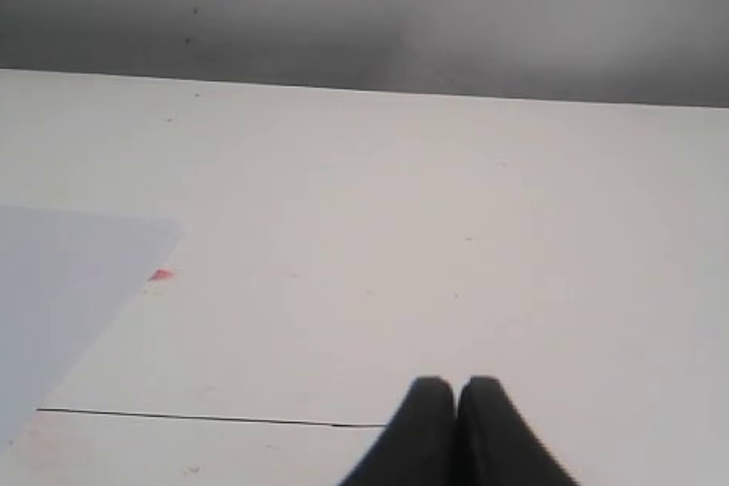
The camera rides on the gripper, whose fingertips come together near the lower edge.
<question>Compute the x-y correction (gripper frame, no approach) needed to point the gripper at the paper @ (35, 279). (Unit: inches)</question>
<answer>left by 8.8, then down by 3.6</answer>
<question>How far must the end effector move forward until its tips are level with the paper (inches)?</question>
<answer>11.9</answer>
